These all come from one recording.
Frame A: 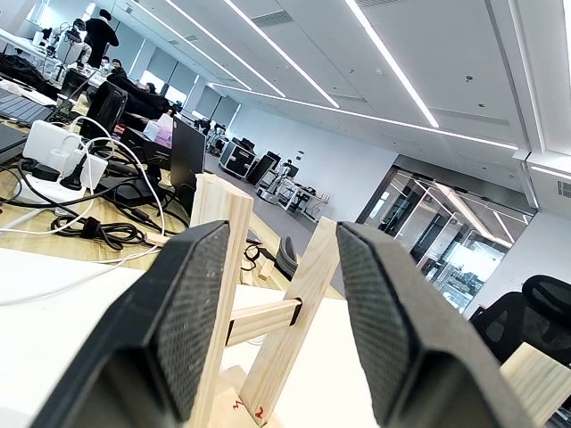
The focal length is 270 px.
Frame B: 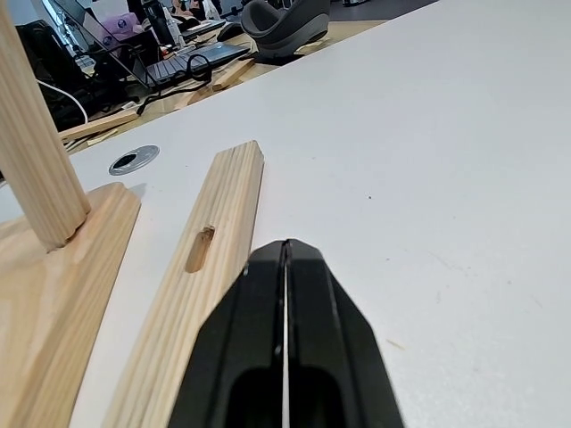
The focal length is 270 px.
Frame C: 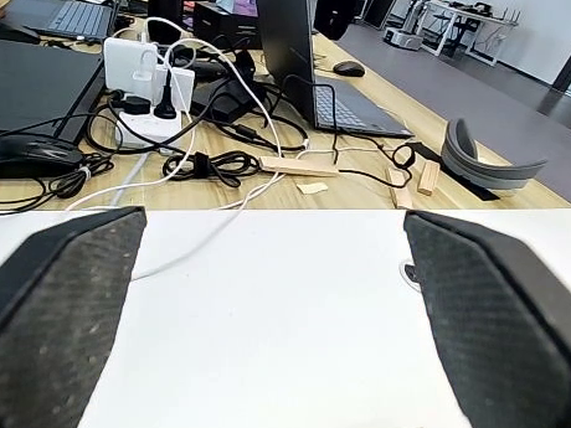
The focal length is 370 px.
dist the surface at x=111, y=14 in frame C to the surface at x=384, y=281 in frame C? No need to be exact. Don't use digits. Ninety-nine centimetres
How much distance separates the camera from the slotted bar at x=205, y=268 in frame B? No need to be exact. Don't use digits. Thirteen centimetres
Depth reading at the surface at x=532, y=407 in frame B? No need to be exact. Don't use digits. Eight centimetres
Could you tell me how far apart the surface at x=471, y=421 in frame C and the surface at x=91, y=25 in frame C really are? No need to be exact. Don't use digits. One hundred seven centimetres
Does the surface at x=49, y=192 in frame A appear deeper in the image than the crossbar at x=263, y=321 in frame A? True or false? True
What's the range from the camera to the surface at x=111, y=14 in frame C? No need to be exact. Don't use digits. Ninety-seven centimetres
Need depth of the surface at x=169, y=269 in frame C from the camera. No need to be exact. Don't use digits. Thirty-six centimetres
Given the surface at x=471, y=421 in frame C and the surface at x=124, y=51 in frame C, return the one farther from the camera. The surface at x=124, y=51 in frame C
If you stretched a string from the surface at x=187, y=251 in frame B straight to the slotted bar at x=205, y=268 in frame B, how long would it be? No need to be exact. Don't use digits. Two centimetres
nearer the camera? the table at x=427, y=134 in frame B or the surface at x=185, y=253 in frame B The surface at x=185, y=253 in frame B
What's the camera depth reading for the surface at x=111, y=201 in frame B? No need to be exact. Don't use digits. Twenty-one centimetres
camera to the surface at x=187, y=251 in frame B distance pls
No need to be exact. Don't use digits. Fourteen centimetres
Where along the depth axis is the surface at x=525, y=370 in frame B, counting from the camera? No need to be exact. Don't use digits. Nine centimetres
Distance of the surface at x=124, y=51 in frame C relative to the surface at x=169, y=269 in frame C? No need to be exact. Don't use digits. Thirty-eight centimetres
